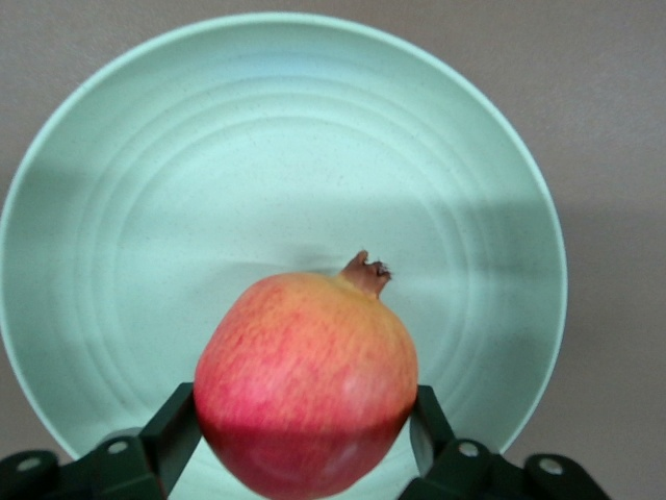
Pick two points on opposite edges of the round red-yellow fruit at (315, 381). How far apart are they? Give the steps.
Actual size ≈ 7.6 cm
Opposite edges: (197, 413), (415, 355)
Apparent size = √((415 − 197)² + (413 − 355)²) = 226 px
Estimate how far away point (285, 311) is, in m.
0.13
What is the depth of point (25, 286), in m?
0.16
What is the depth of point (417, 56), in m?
0.13
